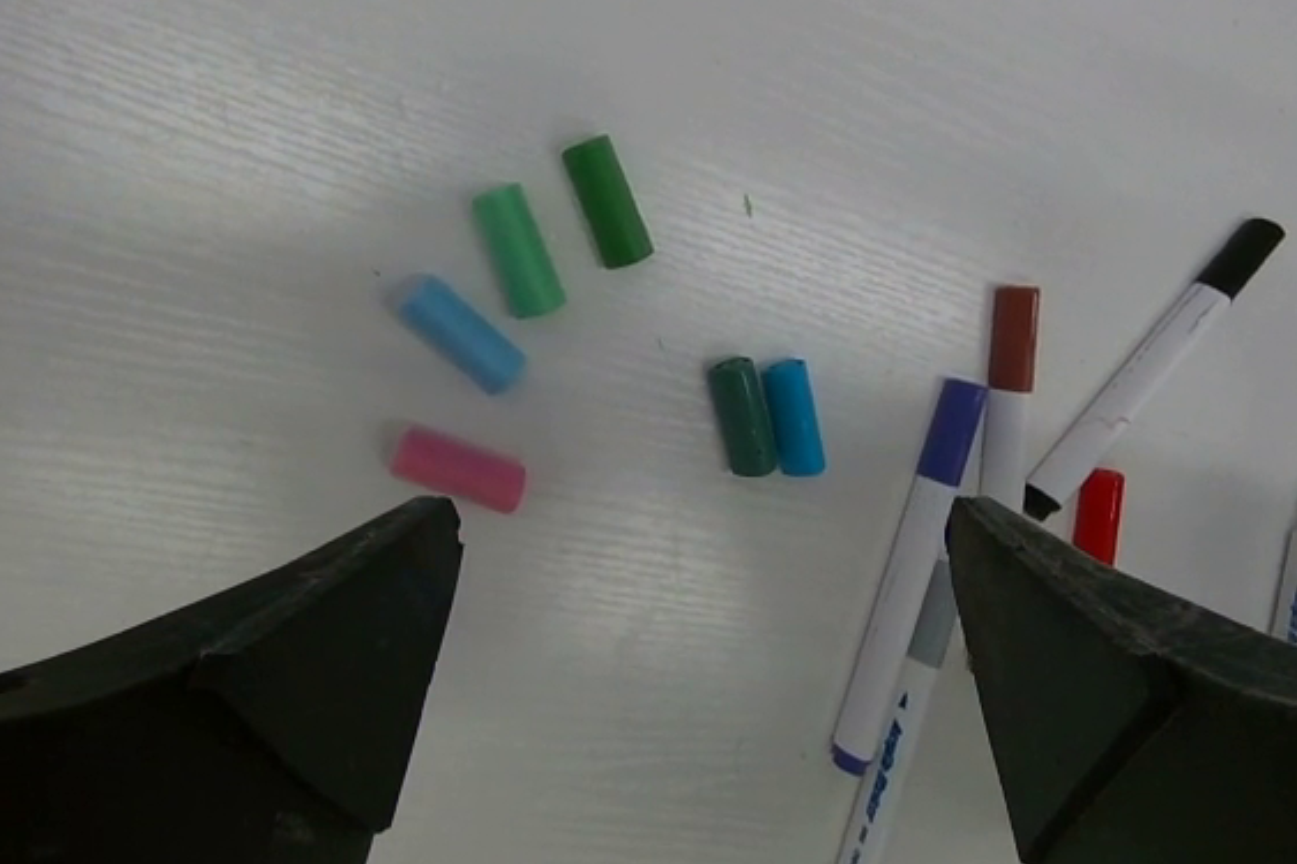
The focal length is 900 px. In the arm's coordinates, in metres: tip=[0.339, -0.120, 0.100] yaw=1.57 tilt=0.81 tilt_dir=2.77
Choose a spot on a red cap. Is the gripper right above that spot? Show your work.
Red cap: at (1102, 496)
Going straight down, the gripper lands at: (594, 433)
Gap right in the image ≈ 0.160 m
Gap up in the image ≈ -0.031 m
Image right, in the arm's axes = (cos(yaw), sin(yaw)) = (cos(1.57), sin(1.57)) = (0.001, 1.000)
Image up, in the arm's axes = (-sin(yaw), cos(yaw)) = (-1.000, 0.001)
Move = gap right * image right + gap up * image up = 0.160 * (0.001, 1.000) + (-0.031) * (-1.000, 0.001) = (0.031, 0.160) m
Goal = tip + move = (0.339, -0.120) + (0.031, 0.160) = (0.370, 0.040) m
Length of the move = sqrt(0.031^2 + 0.160^2) = 0.163 m
Lined up (within 0.02 m)? 0.163 >= 0.02, so no
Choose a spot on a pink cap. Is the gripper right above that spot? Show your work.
Pink cap: at (431, 459)
Going straight down, the gripper lands at: (594, 433)
Gap right in the image ≈ -0.039 m
Gap up in the image ≈ -0.003 m
Image right, in the arm's axes = (cos(yaw), sin(yaw)) = (cos(1.57), sin(1.57)) = (0.001, 1.000)
Image up, in the arm's axes = (-sin(yaw), cos(yaw)) = (-1.000, 0.001)
Move = gap right * image right + gap up * image up = -0.039 * (0.001, 1.000) + (-0.003) * (-1.000, 0.001) = (0.003, -0.039) m
Goal = tip + move = (0.339, -0.120) + (0.003, -0.039) = (0.342, -0.159) m
Length of the move = sqrt(0.003^2 + (-0.039)^2) = 0.039 m
Lined up (within 0.02 m)? 0.039 >= 0.02, so no
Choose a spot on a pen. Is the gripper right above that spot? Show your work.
Pen: at (1254, 240)
Going straight down, the gripper lands at: (594, 433)
Gap right in the image ≈ 0.210 m
Gap up in the image ≈ 0.049 m
Image right, in the arm's axes = (cos(yaw), sin(yaw)) = (cos(1.57), sin(1.57)) = (0.001, 1.000)
Image up, in the arm's axes = (-sin(yaw), cos(yaw)) = (-1.000, 0.001)
Move = gap right * image right + gap up * image up = 0.210 * (0.001, 1.000) + 0.049 * (-1.000, 0.001) = (-0.049, 0.210) m
Goal = tip + move = (0.339, -0.120) + (-0.049, 0.210) = (0.290, 0.090) m
Length of the move = sqrt((-0.049)^2 + 0.210^2) = 0.216 m
Lined up (within 0.02 m)? 0.216 >= 0.02, so no
